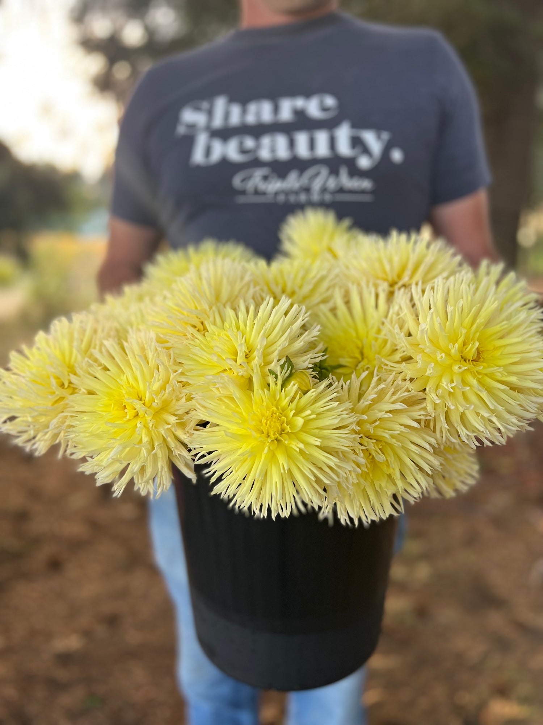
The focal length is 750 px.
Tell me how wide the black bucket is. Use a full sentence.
The black bucket measures 0.233 m across.

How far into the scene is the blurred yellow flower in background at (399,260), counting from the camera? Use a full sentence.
The blurred yellow flower in background at (399,260) sits 0.767 m from the camera.

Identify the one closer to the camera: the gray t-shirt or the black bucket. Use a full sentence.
The nearer to the camera, of the gray t-shirt and the black bucket, is the black bucket.

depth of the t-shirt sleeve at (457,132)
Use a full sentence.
The photo places the t-shirt sleeve at (457,132) at a depth of 1.156 m.

